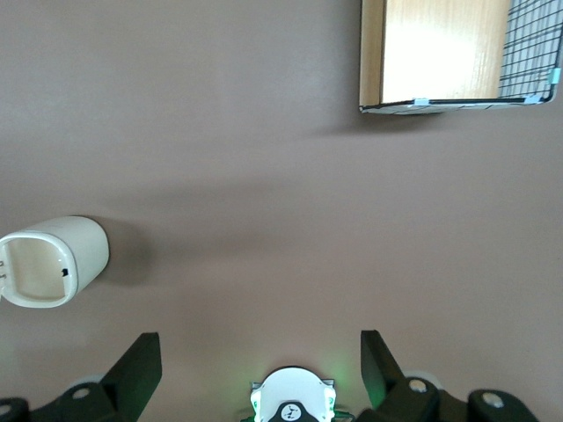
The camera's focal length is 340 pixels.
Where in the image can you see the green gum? not found
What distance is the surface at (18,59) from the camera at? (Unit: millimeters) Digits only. 590
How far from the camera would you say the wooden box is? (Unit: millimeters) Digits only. 446
